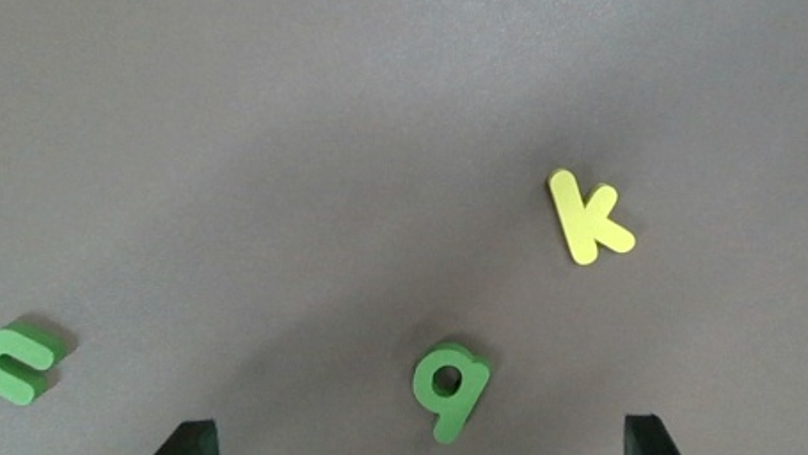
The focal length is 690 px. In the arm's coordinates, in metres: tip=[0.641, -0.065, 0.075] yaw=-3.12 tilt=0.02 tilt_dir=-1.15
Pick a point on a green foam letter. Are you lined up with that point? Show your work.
Green foam letter: at (451, 397)
Where the gripper would land: (438, 323)
Error right in the image ≈ 0.004 m
Error up in the image ≈ -0.024 m
Image right, in the arm's axes = (cos(yaw), sin(yaw)) = (cos(-3.12), sin(-3.12)) = (-1.000, -0.022)
Image up, in the arm's axes = (-sin(yaw), cos(yaw)) = (0.022, -1.000)
Move = error right × image right + error up × image up = 0.004 × (-1.000, -0.022) + (-0.024) × (0.022, -1.000) = (-0.005, 0.024) m
New position = tip + move = (0.641, -0.065) + (-0.005, 0.024) = (0.636, -0.041) m
Distance to move = √((-0.005)² + 0.024²) = 0.025 m
Lined up (within 0.02 m)? 0.025 ≥ 0.02, so no
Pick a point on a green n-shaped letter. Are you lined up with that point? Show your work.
Green n-shaped letter: at (16, 352)
Where the gripper would land: (438, 323)
Error right in the image ≈ -0.146 m
Error up in the image ≈ -0.006 m
Image right, in the arm's axes = (cos(yaw), sin(yaw)) = (cos(-3.12), sin(-3.12)) = (-1.000, -0.022)
Image up, in the arm's axes = (-sin(yaw), cos(yaw)) = (0.022, -1.000)
Move = error right × image right + error up × image up = -0.146 × (-1.000, -0.022) + (-0.006) × (0.022, -1.000) = (0.146, 0.009) m
New position = tip + move = (0.641, -0.065) + (0.146, 0.009) = (0.787, -0.056) m
Distance to move = √(0.146² + 0.009²) = 0.146 m
Lined up (within 0.02 m)? 0.146 ≥ 0.02, so no
